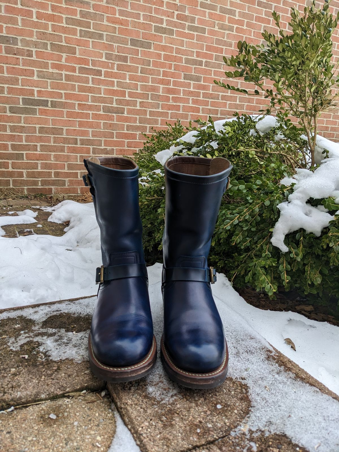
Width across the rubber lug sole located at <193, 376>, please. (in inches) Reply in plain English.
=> A grasp on the rubber lug sole located at <193, 376> requires a jaw opening of about 3.9 in.
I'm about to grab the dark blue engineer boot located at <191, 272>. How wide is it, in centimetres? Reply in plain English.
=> The width across the dark blue engineer boot located at <191, 272> works out to 9.3 cm.
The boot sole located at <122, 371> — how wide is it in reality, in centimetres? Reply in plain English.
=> The boot sole located at <122, 371> measures 9.9 cm across.
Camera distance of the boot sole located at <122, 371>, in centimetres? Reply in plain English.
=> From where the picture was taken, the boot sole located at <122, 371> is about 65.2 cm away.
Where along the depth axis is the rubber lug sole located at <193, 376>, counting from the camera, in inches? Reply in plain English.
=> The rubber lug sole located at <193, 376> is at a depth of 25.8 in.
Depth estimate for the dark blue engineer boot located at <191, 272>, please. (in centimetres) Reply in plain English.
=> The distance from the camera to the dark blue engineer boot located at <191, 272> is 78.6 cm.
